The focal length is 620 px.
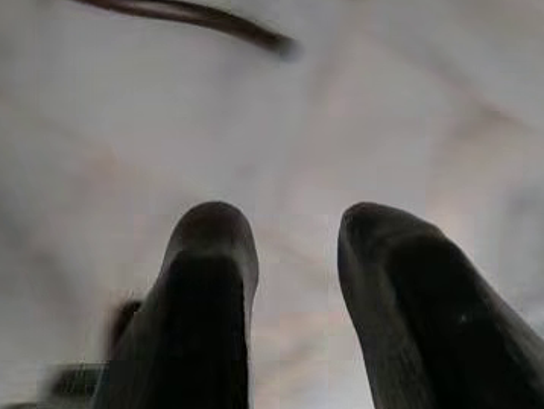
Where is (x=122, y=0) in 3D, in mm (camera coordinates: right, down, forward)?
(-144, -196, 576)

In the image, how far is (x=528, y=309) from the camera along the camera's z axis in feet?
2.245

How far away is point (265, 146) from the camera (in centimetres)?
68.6

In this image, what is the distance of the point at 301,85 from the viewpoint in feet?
2.366

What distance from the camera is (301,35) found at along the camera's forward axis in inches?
29.23

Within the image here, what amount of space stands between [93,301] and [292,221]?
225 mm

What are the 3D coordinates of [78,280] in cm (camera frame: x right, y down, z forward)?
(-20.3, 8.0, 63.5)

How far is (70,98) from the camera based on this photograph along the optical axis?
70.1 cm

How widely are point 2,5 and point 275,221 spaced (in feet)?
1.403

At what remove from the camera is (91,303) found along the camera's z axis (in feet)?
2.059

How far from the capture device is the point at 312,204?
0.673m

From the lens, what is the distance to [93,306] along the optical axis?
2.058ft

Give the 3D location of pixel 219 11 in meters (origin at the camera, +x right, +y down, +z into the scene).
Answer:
(-0.055, -0.201, 0.631)

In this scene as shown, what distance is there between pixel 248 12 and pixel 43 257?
14.74 inches

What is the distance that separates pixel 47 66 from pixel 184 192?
234 mm

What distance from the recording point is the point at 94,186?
2.194 ft
